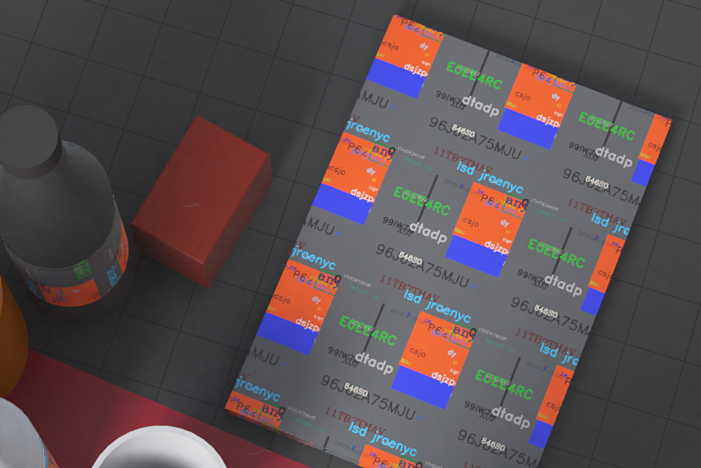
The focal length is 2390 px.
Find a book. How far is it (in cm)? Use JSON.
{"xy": [449, 261], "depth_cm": 129.6}
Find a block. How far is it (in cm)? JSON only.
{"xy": [202, 201], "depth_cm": 126.3}
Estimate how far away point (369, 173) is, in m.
1.309
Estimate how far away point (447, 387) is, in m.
1.276
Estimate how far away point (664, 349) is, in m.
1.292
